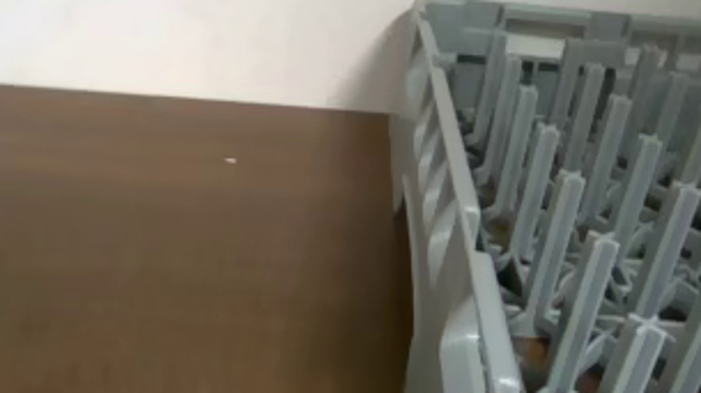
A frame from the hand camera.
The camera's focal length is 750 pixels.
Is the surface at (267, 74) nearer the camera than the surface at (40, 352), or is it the reverse?
=> surface at (40, 352)
Guess how far the surface at (637, 240) is from the lens. I need it in inches. Digits only.
=> 18.8
Distance, the surface at (355, 33) to the surface at (40, 352)? I need it in inches. Digits only.
=> 14.1
How much distance separates the camera from the surface at (355, 33)? I need it in inches. Digits only.
=> 23.6
Checking: how far is the surface at (637, 240) from the surface at (249, 19)? I need it in inches. Digits only.
=> 13.0
Estimate depth: the surface at (490, 180). I need it in inches. Digits only.
=> 20.9
how far is the surface at (267, 74) from the surface at (653, 127) in real life
I need it in inches. Digits only.
=> 12.2
